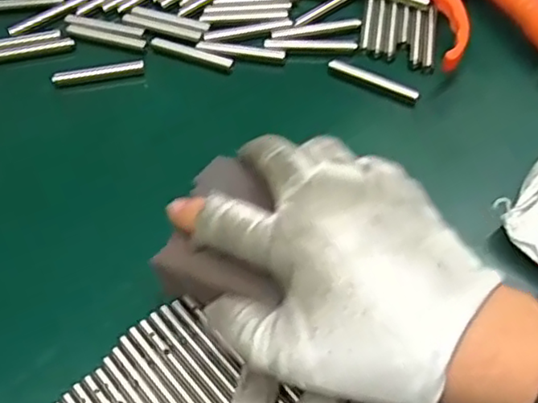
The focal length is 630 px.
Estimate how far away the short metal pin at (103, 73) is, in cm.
40.6
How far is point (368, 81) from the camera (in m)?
0.383
